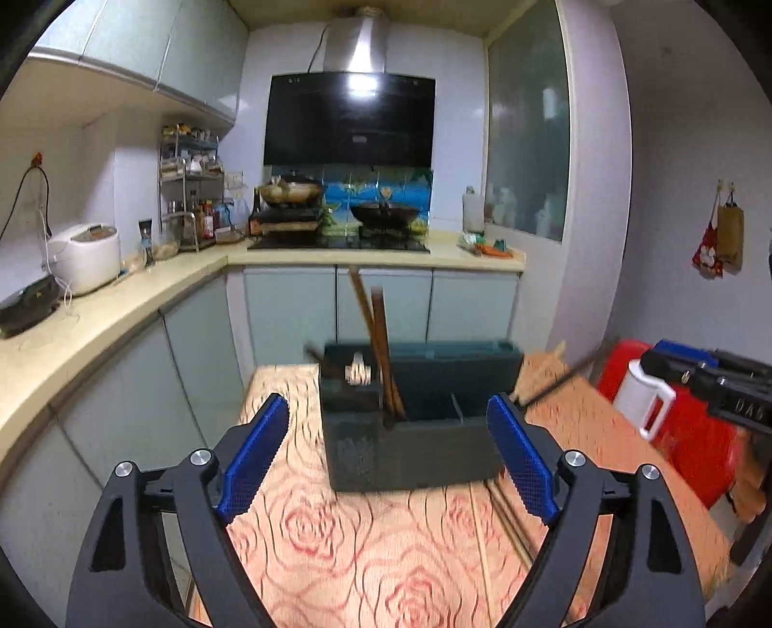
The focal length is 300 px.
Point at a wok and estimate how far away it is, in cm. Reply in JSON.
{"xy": [384, 217], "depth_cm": 116.7}
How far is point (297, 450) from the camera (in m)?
0.358
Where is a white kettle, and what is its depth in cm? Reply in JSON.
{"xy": [636, 391], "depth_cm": 57.7}
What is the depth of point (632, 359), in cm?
70.4
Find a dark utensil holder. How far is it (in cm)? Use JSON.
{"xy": [446, 382], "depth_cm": 29.8}
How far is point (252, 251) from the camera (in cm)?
105.7
